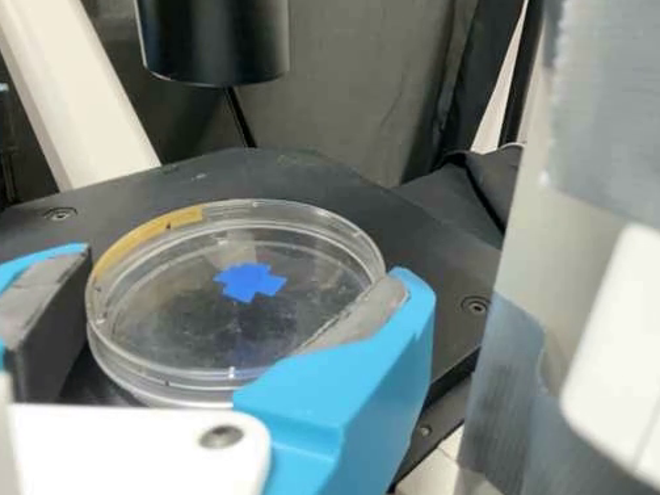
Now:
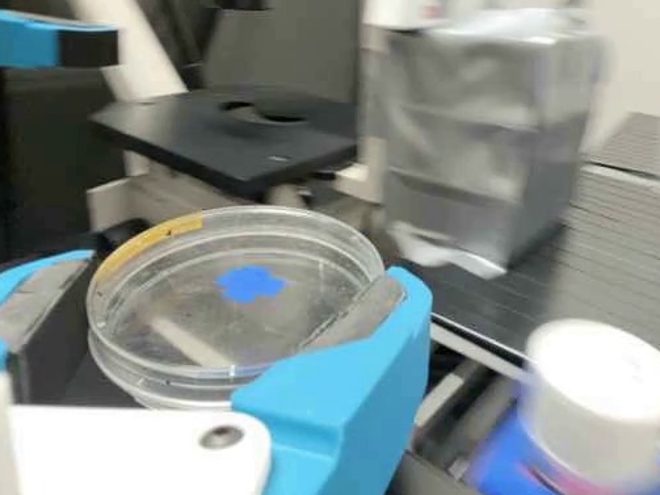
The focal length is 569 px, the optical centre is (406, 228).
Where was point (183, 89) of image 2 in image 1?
[148, 159]
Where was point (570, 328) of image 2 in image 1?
out of view
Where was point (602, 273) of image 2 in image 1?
out of view
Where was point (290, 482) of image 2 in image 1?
on the gripper
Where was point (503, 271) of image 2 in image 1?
out of view
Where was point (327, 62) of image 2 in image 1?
[393, 37]
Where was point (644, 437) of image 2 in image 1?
out of view
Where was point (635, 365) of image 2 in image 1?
out of view
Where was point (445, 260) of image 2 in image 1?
out of view
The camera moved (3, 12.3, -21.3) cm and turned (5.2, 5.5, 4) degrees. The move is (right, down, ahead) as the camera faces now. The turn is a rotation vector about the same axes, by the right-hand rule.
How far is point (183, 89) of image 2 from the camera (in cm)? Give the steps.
Same point in image 1: (148, 159)
Lens distortion: small
With the camera's turn undone = (148, 159) rotated by (-5.2, -5.5, -4) degrees = (78, 230)
Parallax in y = 230 - 89 = 141 px
Pixels from centre = 230 - 228 = 2 px
Depth = (focal length × move down - pixels from centre × move ahead) / parallax = (569 × 12.3 - 2 × (-21.3)) / 141 = (6998.7 - (-42.6)) / 141 = 7041.3 / 141 = 49.9 cm
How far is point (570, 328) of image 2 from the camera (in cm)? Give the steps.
Same point in image 1: out of view, so can't triangulate
Depth ≈ 18.5 cm
